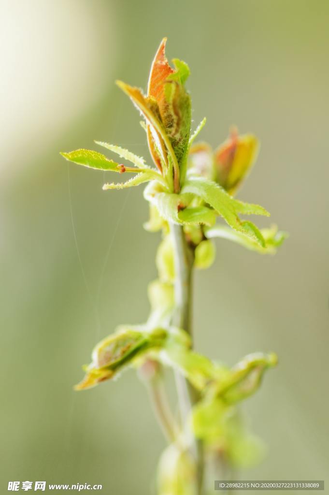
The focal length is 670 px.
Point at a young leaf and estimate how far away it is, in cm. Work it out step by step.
Position in the image: (172, 105)
Edge pixels: (164, 38), (178, 189)
Apparent span = sqrt((178 - 164)**2 + (189 - 38)**2) = 152 px
Actual span ~ 2.1 cm
Depth = focal length * actual span / apparent span = 670 * 2.1 / 152 = 9.3 cm
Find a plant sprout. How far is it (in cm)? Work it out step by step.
Position in the image: (186, 249)
Edge pixels: (165, 41), (196, 492)
Apparent span = sqrt((196 - 165)**2 + (492 - 41)**2) = 452 px
Actual span ~ 7.4 cm
Depth = focal length * actual span / apparent span = 670 * 7.4 / 452 = 11.0 cm
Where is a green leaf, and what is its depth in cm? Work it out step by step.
Position in the image: (119, 353)
Edge pixels: (75, 387), (159, 328)
Apparent span = sqrt((159 - 75)**2 + (387 - 328)**2) = 103 px
Actual span ~ 1.6 cm
Depth = focal length * actual span / apparent span = 670 * 1.6 / 103 = 10.4 cm
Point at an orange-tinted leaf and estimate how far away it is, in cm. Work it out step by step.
Position in the image: (159, 76)
Edge pixels: (161, 116), (164, 37)
Apparent span = sqrt((164 - 161)**2 + (116 - 37)**2) = 79 px
Actual span ~ 1.1 cm
Depth = focal length * actual span / apparent span = 670 * 1.1 / 79 = 9.3 cm
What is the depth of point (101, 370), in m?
0.102
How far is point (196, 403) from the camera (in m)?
0.115
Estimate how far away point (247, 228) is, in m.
0.095
